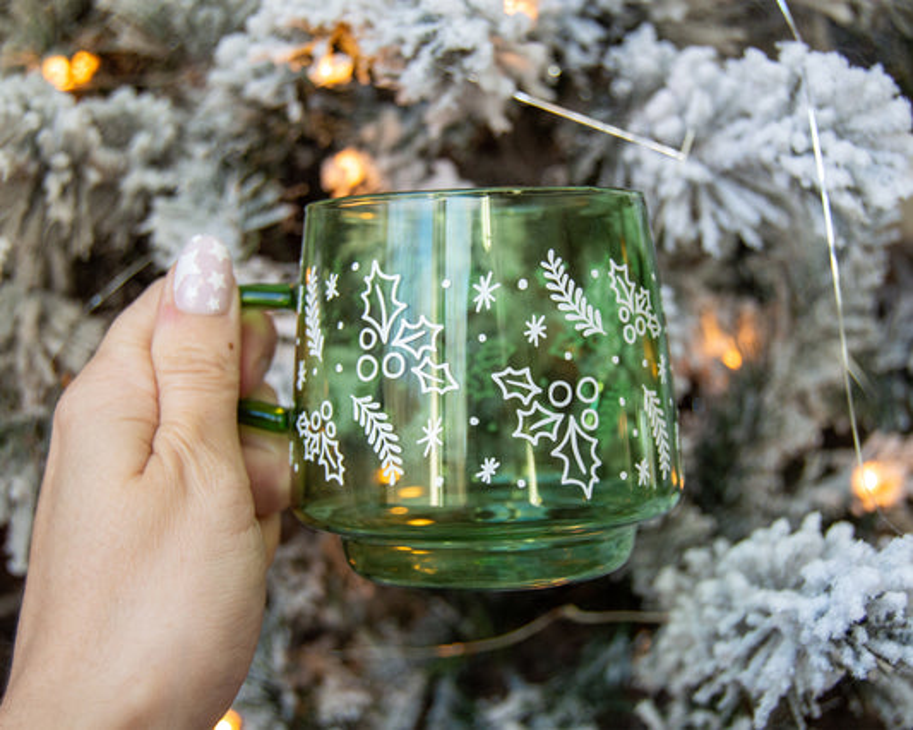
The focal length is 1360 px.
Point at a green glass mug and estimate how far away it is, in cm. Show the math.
Location: (480, 384)
Edges: (405, 192), (555, 583)
Size in the image = sqrt((555 - 405)^2 + (583 - 192)^2) = 419 px
Physical size: about 9.7 cm
Depth = focal length * physical size / size in the image = 1360 * 9.7 / 419 = 31.5 cm
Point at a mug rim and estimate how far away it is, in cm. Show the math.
Location: (473, 192)
Edges: (305, 206), (641, 192)
Size in the image = sqrt((641 - 305)^2 + (206 - 192)^2) = 336 px
Physical size: about 7.9 cm
Depth = focal length * physical size / size in the image = 1360 * 7.9 / 336 = 32.0 cm
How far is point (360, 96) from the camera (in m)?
0.42
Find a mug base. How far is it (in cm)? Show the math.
Location: (490, 559)
Edges: (350, 562), (627, 556)
Size in the image = sqrt((627 - 350)^2 + (562 - 556)^2) = 277 px
Physical size: about 6.9 cm
Depth = focal length * physical size / size in the image = 1360 * 6.9 / 277 = 33.9 cm
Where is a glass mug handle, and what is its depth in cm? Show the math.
Location: (256, 406)
Edges: (264, 429), (268, 285)
Size in the image = sqrt((268 - 264)^2 + (429 - 285)^2) = 144 px
Physical size: about 3.8 cm
Depth = focal length * physical size / size in the image = 1360 * 3.8 / 144 = 35.9 cm
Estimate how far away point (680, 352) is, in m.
0.42
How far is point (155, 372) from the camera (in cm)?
36.4
